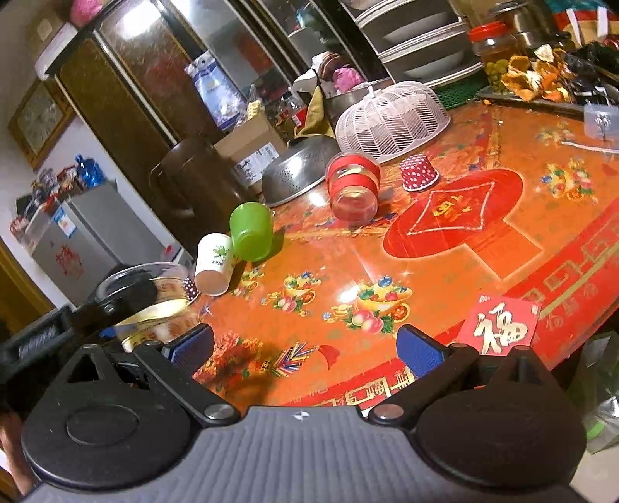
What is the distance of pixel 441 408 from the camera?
53mm

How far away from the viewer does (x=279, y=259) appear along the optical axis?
39.7cm

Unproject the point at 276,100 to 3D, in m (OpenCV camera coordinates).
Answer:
(-0.127, -0.676, 1.098)

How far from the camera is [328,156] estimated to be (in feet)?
1.873

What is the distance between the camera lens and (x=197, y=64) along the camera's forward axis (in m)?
0.974

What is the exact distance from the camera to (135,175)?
1.157 m

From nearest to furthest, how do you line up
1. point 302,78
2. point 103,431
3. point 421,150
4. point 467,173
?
1. point 103,431
2. point 467,173
3. point 421,150
4. point 302,78

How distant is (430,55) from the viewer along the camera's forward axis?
447mm

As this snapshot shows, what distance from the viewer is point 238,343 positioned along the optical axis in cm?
29.7

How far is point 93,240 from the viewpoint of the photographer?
1.192 metres

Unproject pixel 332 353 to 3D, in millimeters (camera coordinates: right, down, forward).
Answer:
(20, 74, 215)

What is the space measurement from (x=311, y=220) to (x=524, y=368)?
386mm

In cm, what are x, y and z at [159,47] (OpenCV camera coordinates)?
(-65.3, -93.9, 90.1)

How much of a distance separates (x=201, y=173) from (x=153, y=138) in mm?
730

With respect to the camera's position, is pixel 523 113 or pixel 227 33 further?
pixel 227 33

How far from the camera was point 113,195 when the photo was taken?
1.557 m

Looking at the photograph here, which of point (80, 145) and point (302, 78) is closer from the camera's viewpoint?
point (302, 78)

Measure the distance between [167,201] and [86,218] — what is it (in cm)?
96.5

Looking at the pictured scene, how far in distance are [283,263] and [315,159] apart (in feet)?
0.942

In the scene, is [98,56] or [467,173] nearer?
[467,173]

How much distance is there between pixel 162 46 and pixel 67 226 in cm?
101.5

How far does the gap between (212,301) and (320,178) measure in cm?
31.5

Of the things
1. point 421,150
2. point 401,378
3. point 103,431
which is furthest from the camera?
point 421,150
